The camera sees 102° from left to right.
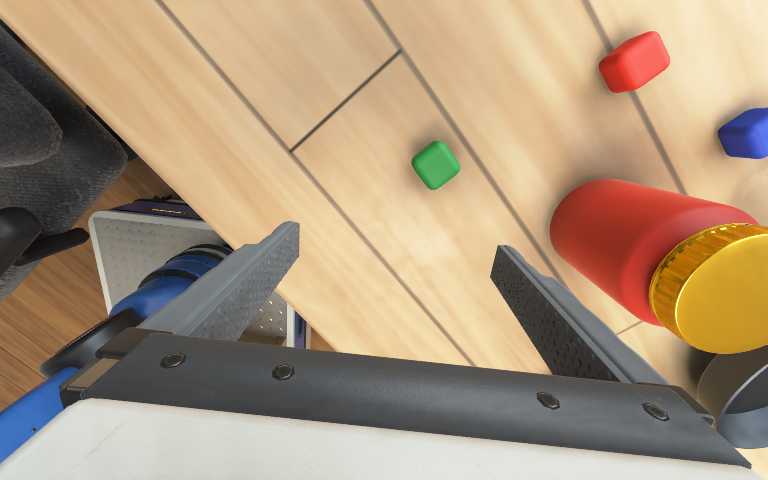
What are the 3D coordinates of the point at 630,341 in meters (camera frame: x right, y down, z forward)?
(0.249, 0.102, 0.317)

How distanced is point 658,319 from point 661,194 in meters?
0.079

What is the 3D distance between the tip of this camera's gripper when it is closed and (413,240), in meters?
0.084

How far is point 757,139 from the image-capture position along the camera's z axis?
22.3cm

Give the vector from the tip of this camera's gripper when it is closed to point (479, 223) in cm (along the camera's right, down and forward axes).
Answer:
(7.7, -2.2, 7.3)

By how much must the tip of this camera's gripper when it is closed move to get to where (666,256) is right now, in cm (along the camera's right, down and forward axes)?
(14.2, 0.2, -4.1)

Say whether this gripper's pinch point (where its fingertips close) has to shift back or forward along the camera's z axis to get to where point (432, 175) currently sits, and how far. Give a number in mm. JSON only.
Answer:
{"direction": "forward", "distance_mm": 31}

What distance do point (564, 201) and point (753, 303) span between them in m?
0.128

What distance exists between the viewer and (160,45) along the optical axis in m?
0.243

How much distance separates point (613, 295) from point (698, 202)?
0.227ft

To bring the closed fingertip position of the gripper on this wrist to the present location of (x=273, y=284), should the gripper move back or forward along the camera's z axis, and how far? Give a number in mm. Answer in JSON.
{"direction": "back", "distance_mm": 45}

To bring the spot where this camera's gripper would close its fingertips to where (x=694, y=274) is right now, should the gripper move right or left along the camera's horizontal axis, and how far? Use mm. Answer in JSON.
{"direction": "right", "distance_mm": 142}

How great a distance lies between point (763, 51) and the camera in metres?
0.229

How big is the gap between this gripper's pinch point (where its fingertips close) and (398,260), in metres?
0.090

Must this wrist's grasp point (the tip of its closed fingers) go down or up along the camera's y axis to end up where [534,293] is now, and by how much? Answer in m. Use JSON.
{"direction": "down", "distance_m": 0.019}

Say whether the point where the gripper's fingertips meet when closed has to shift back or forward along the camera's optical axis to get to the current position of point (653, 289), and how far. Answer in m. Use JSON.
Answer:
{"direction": "back", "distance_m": 0.036}

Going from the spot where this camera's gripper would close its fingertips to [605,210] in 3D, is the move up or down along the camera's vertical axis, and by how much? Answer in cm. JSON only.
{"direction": "up", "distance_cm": 2.7}

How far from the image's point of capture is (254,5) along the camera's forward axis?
9.14 inches

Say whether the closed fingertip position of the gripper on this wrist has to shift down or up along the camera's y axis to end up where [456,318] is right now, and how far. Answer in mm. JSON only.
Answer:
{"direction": "down", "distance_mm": 72}

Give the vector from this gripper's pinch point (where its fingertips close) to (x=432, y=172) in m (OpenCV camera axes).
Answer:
(0.028, -0.058, 0.030)
